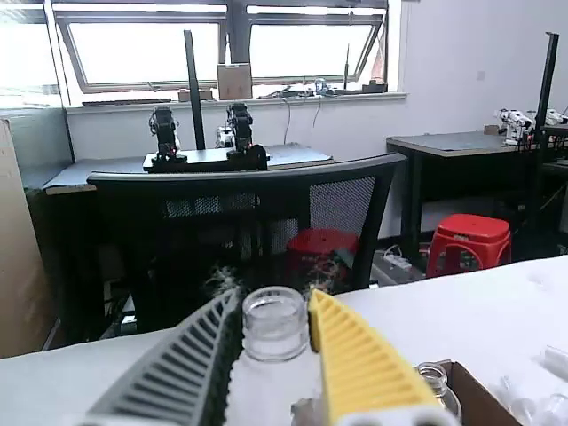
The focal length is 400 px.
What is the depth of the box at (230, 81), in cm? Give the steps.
Real size ≈ 18.1 cm
Edges: (217, 82), (251, 81)
Apparent size = √((251 - 217)² + (82 - 81)²) = 34 px
Distance = focal length · real size / apparent size = 400 · 18.1 / 34 = 212.9 cm
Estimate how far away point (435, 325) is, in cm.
53.2
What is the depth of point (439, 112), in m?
2.359
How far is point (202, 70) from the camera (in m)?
2.188
